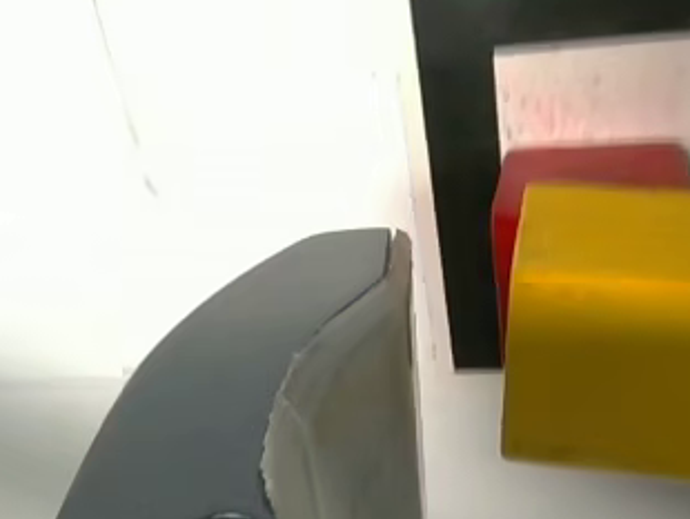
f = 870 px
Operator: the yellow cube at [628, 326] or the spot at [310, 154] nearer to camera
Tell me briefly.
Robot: Going with the yellow cube at [628, 326].
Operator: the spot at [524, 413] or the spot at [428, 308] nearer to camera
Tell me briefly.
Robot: Going with the spot at [524, 413].
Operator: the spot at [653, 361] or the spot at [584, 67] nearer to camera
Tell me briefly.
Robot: Going with the spot at [653, 361].
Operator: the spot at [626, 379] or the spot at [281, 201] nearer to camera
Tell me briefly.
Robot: Going with the spot at [626, 379].
